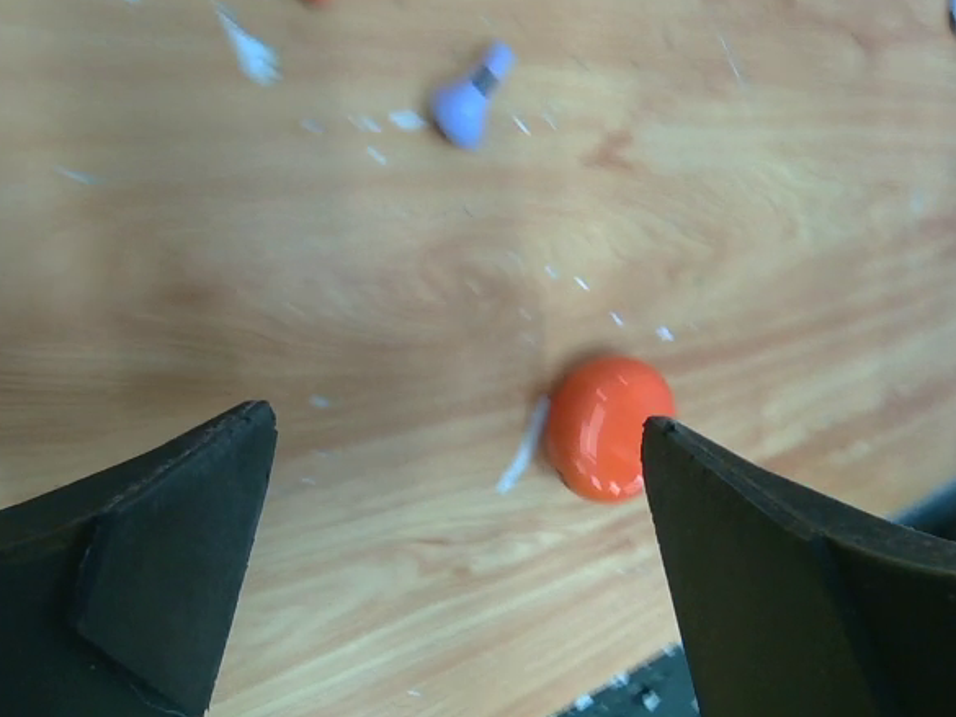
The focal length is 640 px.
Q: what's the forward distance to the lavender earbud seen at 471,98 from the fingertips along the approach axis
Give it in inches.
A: ~3.0 inches
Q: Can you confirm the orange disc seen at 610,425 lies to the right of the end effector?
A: yes
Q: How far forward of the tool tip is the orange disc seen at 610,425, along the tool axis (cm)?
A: ~2.9 centimetres
